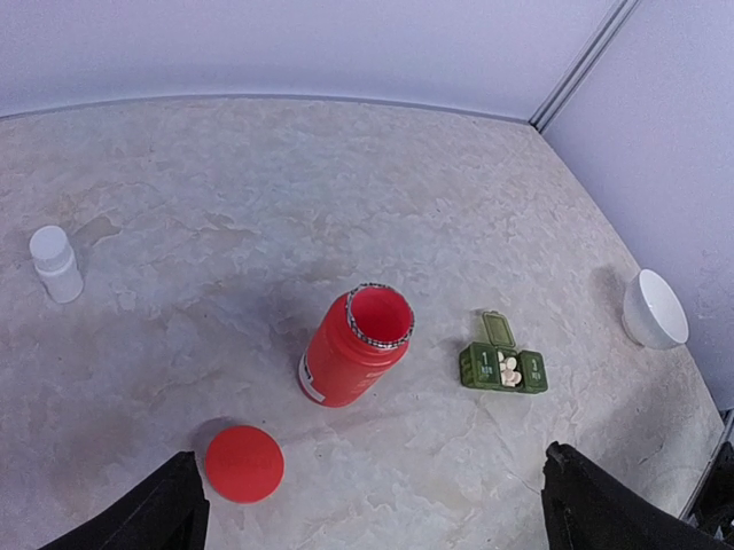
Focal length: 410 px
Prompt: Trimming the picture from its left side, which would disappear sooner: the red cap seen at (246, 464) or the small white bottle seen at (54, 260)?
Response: the small white bottle

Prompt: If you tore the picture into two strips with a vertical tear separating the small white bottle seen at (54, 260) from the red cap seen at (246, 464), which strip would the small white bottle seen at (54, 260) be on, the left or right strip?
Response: left

